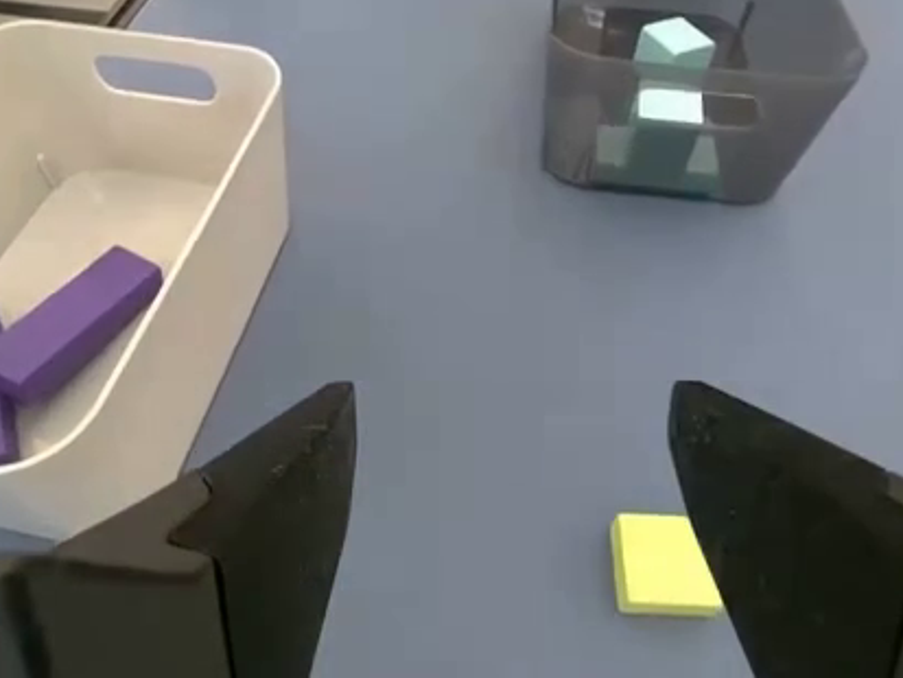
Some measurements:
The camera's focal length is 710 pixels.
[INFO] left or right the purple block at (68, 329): left
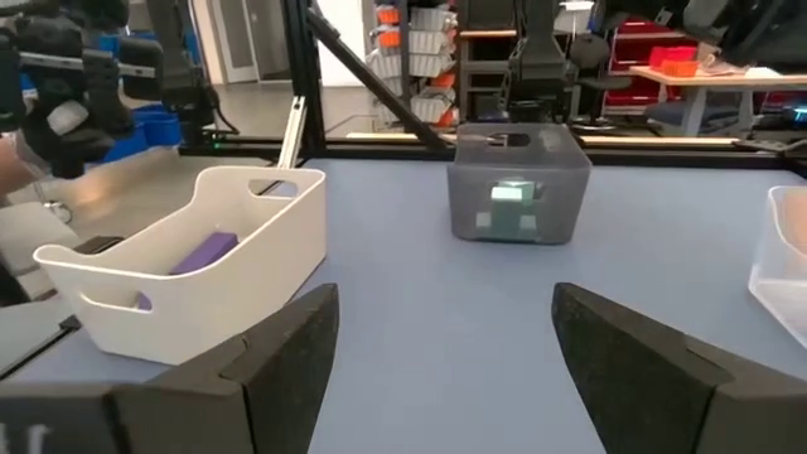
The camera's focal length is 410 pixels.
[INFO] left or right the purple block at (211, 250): left
